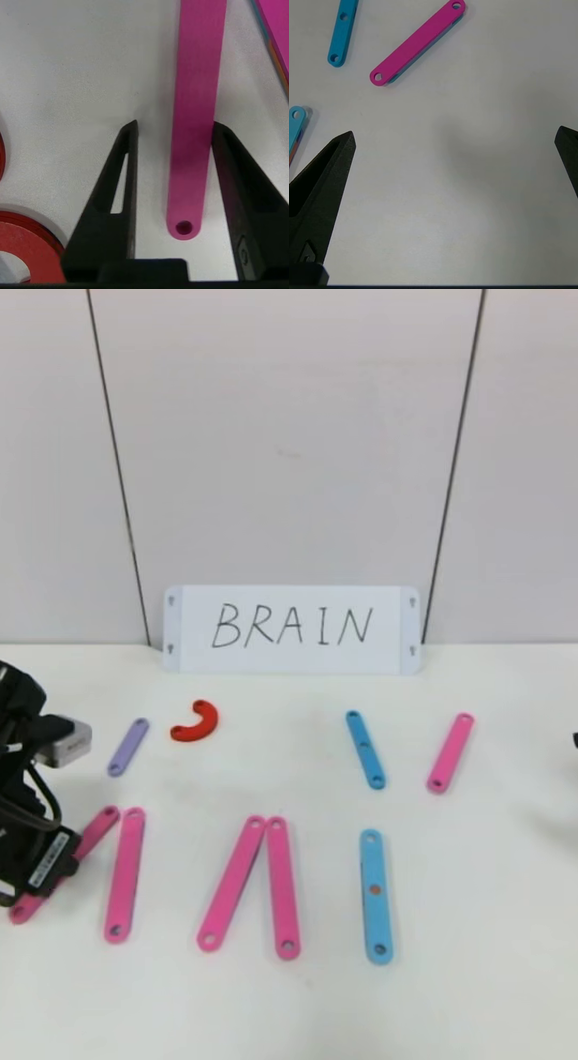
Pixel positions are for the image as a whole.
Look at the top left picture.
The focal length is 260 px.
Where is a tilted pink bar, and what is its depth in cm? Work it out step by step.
Position in the image: (196, 121)
Edges: (172, 117), (213, 121)
Size in the image = √((213 − 172)² + (121 − 117)²) = 41 px
True size ≈ 1.8 cm
Distance = focal length × true size ÷ size in the image = 260 × 1.8 ÷ 41 = 11.4 cm
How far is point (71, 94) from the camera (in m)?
0.120
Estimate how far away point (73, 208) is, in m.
0.140
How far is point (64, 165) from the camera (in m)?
0.132
